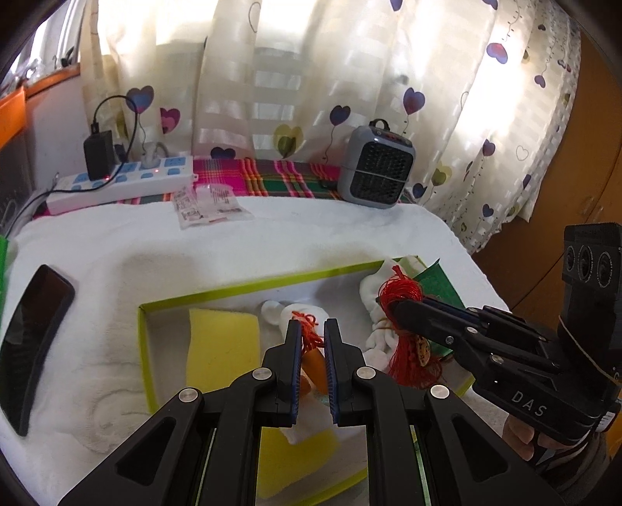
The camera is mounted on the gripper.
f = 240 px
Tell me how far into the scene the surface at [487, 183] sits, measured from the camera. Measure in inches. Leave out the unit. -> 25.7
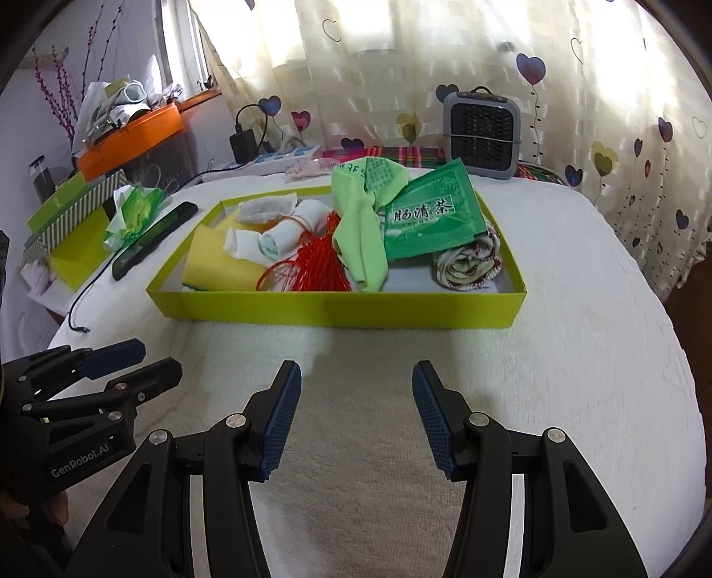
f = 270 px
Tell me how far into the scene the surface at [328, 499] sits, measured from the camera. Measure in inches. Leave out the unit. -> 4.2
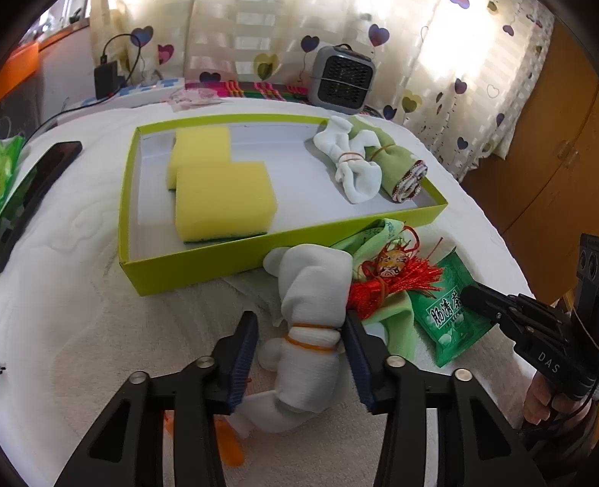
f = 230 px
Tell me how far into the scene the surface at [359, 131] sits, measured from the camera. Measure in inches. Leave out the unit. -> 8.7
